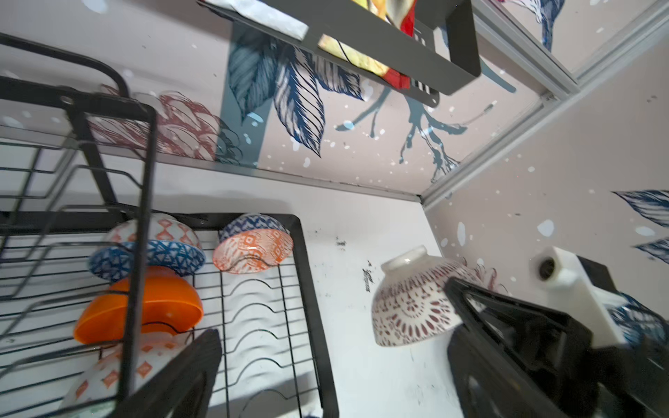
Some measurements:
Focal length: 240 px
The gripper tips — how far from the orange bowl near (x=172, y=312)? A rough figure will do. 12in
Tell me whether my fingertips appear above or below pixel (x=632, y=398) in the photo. above
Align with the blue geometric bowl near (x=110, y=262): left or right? left
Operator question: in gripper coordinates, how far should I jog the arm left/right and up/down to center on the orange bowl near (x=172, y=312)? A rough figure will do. left 8in / down 6in
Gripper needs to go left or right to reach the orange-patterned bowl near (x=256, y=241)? left
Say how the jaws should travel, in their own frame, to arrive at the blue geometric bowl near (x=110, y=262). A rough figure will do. left 10in / down 3in / forward 6in
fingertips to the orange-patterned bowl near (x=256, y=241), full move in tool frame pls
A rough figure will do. left 5in / down 6in / forward 11in
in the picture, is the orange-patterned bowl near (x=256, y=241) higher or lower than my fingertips higher
